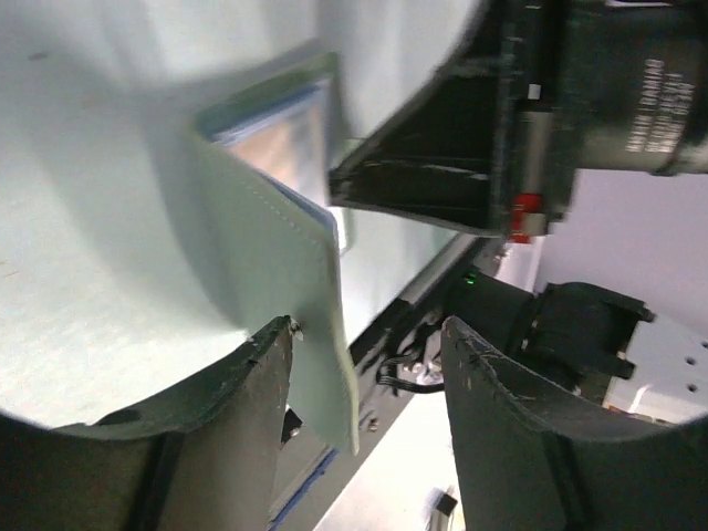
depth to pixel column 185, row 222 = 173 millimetres
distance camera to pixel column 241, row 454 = 88 millimetres
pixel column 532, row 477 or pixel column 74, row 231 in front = Pixel column 532, row 477
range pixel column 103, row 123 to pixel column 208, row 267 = 67 millimetres
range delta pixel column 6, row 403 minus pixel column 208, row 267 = -45 millimetres
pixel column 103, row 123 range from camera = 138 millimetres
